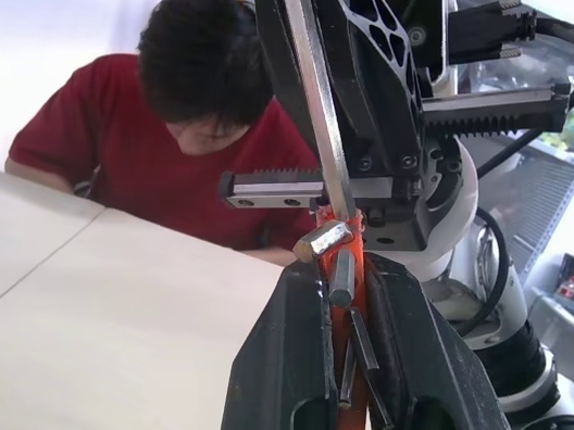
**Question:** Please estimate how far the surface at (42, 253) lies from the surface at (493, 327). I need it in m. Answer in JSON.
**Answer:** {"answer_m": 0.442}

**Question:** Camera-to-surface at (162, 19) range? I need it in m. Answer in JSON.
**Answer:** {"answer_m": 0.549}

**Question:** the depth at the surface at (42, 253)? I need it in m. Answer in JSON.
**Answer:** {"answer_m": 0.465}

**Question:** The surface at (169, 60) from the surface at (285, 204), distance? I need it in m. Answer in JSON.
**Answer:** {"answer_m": 0.468}

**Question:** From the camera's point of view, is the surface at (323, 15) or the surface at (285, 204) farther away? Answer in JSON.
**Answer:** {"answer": "surface at (285, 204)"}

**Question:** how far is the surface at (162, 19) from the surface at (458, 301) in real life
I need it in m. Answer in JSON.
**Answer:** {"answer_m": 0.497}

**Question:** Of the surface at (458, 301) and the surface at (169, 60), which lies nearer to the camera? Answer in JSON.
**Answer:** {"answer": "surface at (458, 301)"}

